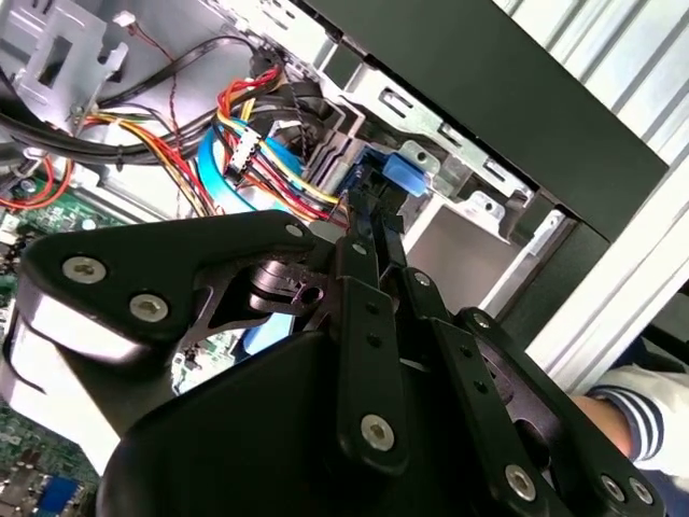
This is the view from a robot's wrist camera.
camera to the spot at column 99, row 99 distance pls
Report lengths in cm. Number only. 27.7
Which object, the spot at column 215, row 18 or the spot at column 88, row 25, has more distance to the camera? spot at column 215, row 18
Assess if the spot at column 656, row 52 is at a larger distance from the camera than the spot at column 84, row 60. Yep
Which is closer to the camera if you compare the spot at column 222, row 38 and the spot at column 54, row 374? spot at column 54, row 374
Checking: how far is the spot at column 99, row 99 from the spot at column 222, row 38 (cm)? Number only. 9.4
